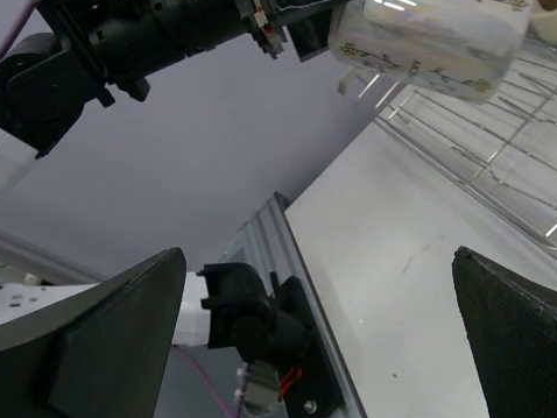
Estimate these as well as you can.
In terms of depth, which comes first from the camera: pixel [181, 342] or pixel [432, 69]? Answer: Pixel [432, 69]
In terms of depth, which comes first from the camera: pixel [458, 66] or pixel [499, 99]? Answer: Pixel [458, 66]
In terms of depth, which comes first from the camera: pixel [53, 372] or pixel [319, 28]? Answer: Pixel [53, 372]
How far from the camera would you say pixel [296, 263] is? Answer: Around 64.7 centimetres
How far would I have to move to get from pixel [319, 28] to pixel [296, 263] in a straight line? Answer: Around 39.3 centimetres
